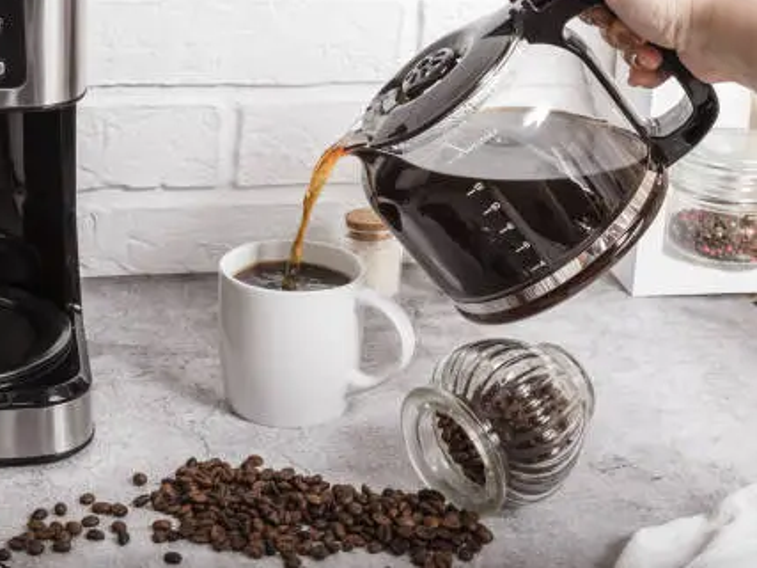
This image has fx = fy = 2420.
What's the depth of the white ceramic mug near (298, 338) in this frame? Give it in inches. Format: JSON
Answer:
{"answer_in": 58.8}
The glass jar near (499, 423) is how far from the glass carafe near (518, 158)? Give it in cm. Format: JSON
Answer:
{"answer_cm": 16.6}
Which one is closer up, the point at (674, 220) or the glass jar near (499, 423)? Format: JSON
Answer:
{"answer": "glass jar near (499, 423)"}
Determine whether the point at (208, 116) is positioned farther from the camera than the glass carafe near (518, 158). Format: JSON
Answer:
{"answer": true}
